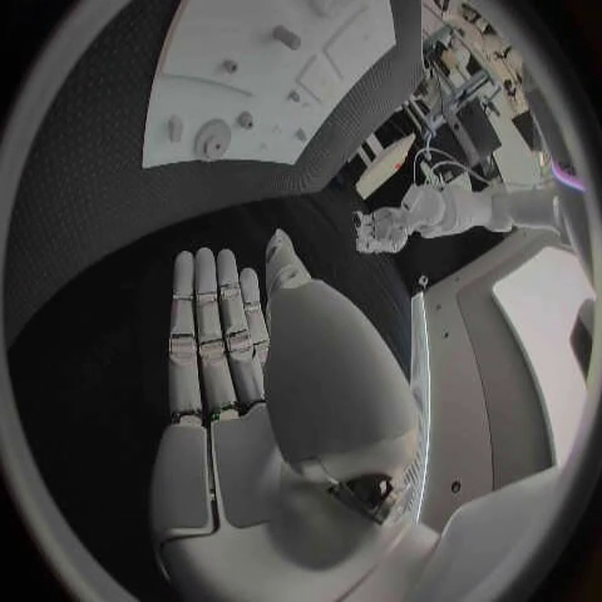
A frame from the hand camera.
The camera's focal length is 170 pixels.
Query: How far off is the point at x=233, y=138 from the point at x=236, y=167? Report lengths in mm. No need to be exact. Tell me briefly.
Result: About 69 millimeters.
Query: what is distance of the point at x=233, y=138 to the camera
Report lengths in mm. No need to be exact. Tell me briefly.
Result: 226 millimeters.
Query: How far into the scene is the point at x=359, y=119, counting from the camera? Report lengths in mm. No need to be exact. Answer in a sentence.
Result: Its depth is about 409 millimeters.
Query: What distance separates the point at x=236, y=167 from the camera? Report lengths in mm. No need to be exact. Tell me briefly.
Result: Around 292 millimeters.
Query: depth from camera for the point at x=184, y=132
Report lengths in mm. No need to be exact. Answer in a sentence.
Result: The camera is 153 millimeters from the point at x=184, y=132.
